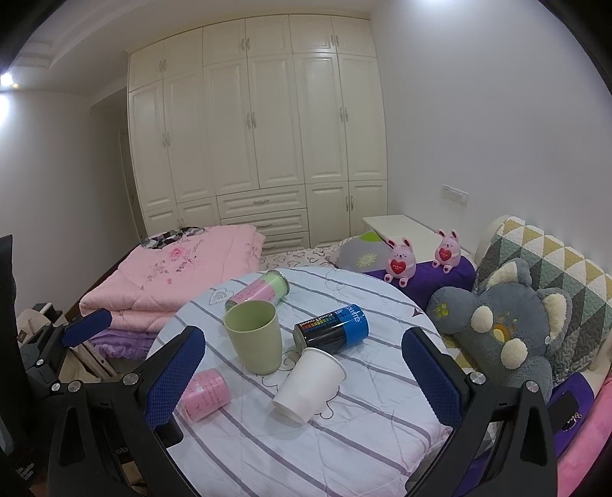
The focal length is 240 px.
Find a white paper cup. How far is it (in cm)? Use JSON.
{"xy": [317, 375], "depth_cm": 26.7}
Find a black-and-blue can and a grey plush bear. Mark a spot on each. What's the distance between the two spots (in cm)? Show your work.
Black-and-blue can: at (332, 332), depth ≈ 34.4 cm
Grey plush bear: at (498, 328), depth ≈ 52.5 cm
Offset across the image ≈ 57.6 cm
Depth offset = 52.5 - 34.4 = 18.1 cm
Total distance = √(offset across the image² + depth offset²) = √(57.6² + 18.1²) = 60.4 cm
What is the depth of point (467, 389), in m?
0.061
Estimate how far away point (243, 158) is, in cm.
181.8
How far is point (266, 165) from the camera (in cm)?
187.2
